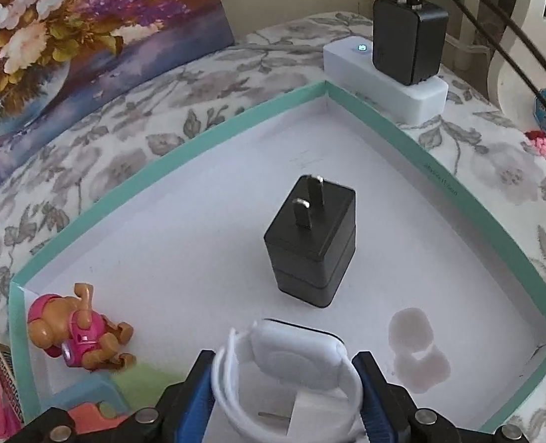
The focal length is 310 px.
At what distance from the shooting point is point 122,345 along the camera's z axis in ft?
0.51

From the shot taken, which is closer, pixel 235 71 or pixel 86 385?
pixel 86 385

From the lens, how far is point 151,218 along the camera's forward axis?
0.21 metres

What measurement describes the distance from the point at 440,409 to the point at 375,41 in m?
0.25

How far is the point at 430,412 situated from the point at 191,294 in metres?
0.14

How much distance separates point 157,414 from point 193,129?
23.7 centimetres

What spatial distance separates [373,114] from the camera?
0.19m

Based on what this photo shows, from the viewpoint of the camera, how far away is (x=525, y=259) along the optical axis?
11.7 cm

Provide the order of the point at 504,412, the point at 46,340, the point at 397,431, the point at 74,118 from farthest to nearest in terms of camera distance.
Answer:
1. the point at 74,118
2. the point at 46,340
3. the point at 504,412
4. the point at 397,431

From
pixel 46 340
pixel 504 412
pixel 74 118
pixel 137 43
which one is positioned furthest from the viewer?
pixel 74 118

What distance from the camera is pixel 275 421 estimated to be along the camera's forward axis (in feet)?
0.40

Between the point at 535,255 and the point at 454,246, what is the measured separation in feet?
0.22

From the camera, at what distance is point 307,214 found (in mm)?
114

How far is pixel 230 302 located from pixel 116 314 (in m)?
0.08

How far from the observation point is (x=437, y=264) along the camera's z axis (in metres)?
0.15

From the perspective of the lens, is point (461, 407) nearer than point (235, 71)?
Yes

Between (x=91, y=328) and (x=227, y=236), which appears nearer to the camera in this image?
(x=91, y=328)

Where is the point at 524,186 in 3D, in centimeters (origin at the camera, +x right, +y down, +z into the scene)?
(18.8, -3.7, 17.3)

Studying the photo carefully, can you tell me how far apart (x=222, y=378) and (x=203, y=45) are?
381 mm

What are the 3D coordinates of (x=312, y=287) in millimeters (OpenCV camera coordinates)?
(18, 30, 135)

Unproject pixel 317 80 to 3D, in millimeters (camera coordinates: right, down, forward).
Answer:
(41, -137, 269)

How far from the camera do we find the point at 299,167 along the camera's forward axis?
0.20 m

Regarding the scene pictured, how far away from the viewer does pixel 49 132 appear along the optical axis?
1.092ft
